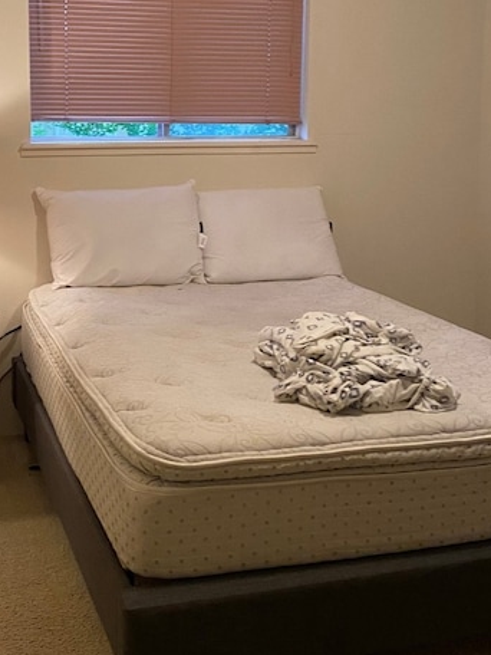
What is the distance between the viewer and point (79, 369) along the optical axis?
2544 mm

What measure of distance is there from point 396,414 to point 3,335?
198cm

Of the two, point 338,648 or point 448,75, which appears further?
point 448,75

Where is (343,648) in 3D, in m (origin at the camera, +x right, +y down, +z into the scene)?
(0.21, 0.68, 2.08)

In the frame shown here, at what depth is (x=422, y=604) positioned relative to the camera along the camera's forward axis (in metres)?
2.12

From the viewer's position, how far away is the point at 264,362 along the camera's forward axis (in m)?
2.53

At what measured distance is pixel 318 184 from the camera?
13.2ft

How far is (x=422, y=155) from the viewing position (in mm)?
4160

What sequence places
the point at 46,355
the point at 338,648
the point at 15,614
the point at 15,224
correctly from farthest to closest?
the point at 15,224, the point at 46,355, the point at 15,614, the point at 338,648

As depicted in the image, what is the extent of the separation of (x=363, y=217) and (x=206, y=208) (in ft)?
2.69

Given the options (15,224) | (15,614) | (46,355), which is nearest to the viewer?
(15,614)

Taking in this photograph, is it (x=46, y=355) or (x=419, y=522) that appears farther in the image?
(x=46, y=355)

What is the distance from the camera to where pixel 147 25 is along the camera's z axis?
3671 millimetres

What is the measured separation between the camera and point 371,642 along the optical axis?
6.89 feet

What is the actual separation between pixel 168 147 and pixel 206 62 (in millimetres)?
414

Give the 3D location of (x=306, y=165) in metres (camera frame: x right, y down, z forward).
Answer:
(0.27, -0.71, 3.98)

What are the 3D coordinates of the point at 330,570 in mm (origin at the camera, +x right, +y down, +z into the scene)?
(179, 514, 2045)

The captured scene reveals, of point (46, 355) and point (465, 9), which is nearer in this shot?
point (46, 355)

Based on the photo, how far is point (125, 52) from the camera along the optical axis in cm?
367

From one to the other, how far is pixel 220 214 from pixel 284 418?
5.51 feet

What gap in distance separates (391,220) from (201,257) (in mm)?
1021

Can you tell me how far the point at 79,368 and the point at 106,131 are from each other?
154 cm

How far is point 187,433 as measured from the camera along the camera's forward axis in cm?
202
